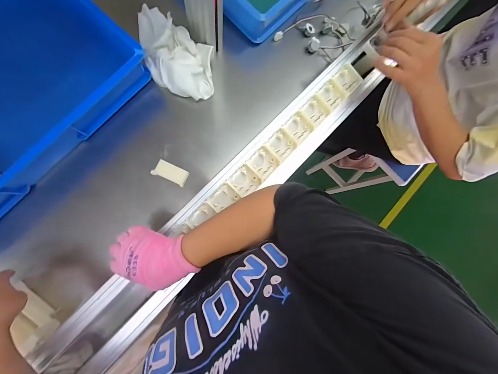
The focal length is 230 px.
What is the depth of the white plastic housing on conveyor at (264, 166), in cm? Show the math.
Endpoints: (253, 154), (271, 173)
Real span ~ 4.9 cm
Apparent span = sqrt((271 - 253)**2 + (173 - 154)**2) = 26 px
Depth = focal length * real span / apparent span = 230 * 4.9 / 26 = 43.3 cm
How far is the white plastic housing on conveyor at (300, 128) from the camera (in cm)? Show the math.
Endpoints: (289, 119), (307, 136)
Real span ~ 4.9 cm
Apparent span = sqrt((307 - 289)**2 + (136 - 119)**2) = 25 px
Depth = focal length * real span / apparent span = 230 * 4.9 / 25 = 45.1 cm
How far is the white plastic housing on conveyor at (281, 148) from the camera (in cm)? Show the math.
Endpoints: (289, 136), (272, 153)
Real span ~ 4.8 cm
Apparent span = sqrt((289 - 272)**2 + (153 - 136)**2) = 24 px
Depth = focal length * real span / apparent span = 230 * 4.8 / 24 = 46.0 cm
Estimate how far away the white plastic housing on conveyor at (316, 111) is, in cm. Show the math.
Endpoints: (305, 103), (323, 120)
Real span ~ 5.0 cm
Apparent span = sqrt((323 - 305)**2 + (120 - 103)**2) = 25 px
Depth = focal length * real span / apparent span = 230 * 5.0 / 25 = 46.0 cm
